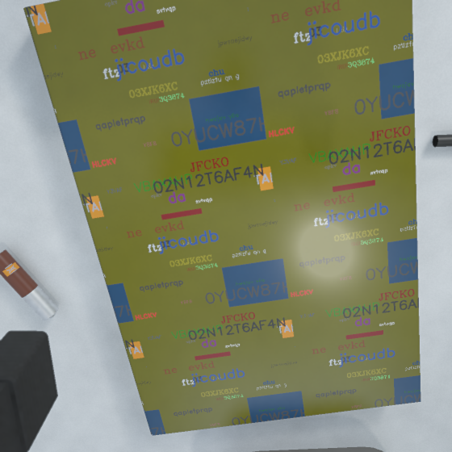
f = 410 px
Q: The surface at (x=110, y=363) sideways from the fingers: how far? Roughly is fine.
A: That's 3in left.
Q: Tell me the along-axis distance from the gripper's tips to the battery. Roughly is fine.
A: Roughly 4in.
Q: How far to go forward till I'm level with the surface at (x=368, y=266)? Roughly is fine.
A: Roughly 4in ahead of the tips.
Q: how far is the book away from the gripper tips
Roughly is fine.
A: The gap is 4in.
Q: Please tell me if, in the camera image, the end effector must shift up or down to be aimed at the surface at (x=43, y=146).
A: Up, as the camera sees it.
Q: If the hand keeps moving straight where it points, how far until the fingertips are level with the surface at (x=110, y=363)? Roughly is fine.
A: Still 5in.
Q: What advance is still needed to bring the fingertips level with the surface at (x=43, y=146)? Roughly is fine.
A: About 5in.
